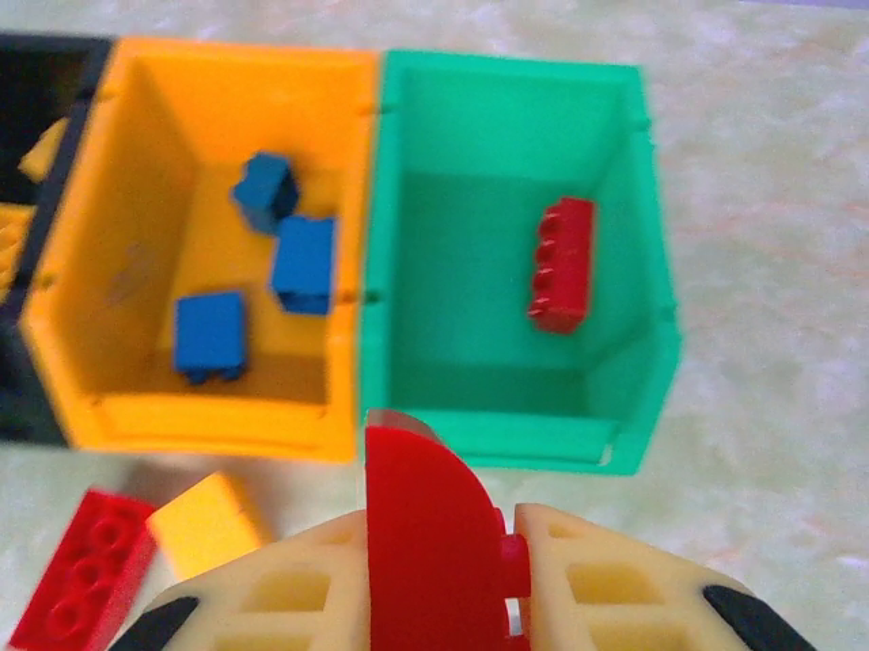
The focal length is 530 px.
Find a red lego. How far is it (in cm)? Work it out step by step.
Location: (428, 522)
Endpoints: (368, 538), (523, 538)
Span in pixels = 523 - 368 = 155 px
Actual span ≈ 2.2 cm
Depth = focal length × actual span / span in pixels = 530 × 2.2 / 155 = 7.5 cm
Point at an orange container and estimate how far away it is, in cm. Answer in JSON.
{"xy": [204, 414], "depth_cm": 21.7}
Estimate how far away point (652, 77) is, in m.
0.34
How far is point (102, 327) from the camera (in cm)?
22.1
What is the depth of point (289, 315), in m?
0.28
